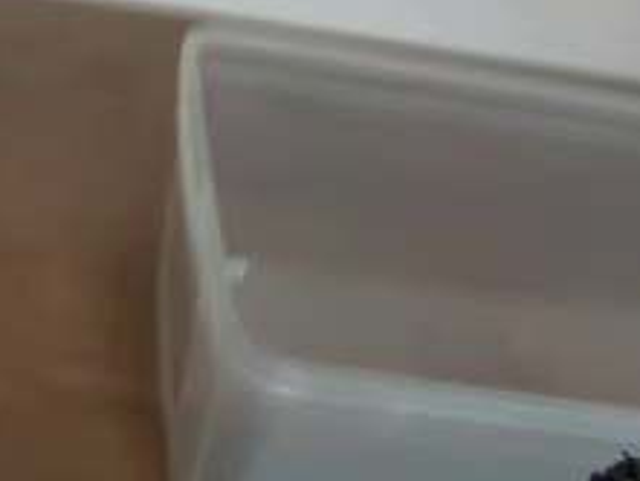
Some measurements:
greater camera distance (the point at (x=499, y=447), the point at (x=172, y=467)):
point at (x=172, y=467)
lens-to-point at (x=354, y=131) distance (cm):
36.6
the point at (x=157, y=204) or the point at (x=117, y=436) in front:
point at (x=117, y=436)
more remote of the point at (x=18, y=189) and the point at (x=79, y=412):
point at (x=18, y=189)
